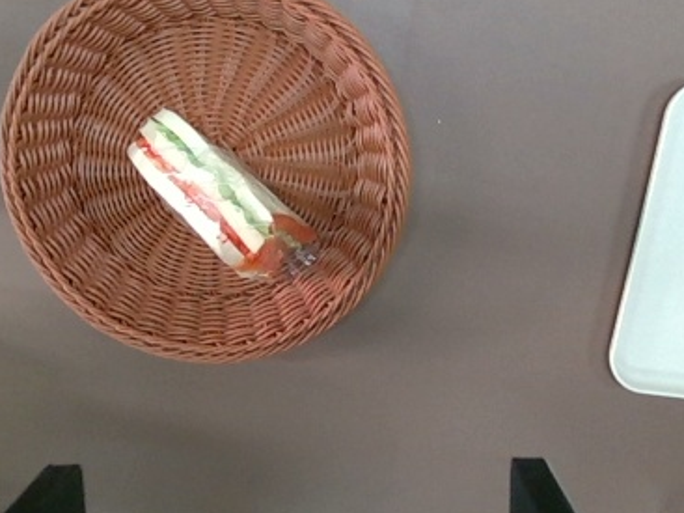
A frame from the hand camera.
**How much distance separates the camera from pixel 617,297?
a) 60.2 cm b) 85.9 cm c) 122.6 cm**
a)

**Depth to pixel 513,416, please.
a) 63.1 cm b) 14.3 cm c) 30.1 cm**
a)

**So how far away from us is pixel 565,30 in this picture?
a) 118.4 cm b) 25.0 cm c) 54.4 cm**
c)

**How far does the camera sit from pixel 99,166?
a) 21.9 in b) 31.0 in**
a)

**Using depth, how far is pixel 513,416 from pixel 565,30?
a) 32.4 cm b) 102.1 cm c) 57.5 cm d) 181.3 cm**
a)

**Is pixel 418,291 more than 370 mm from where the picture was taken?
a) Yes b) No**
a)

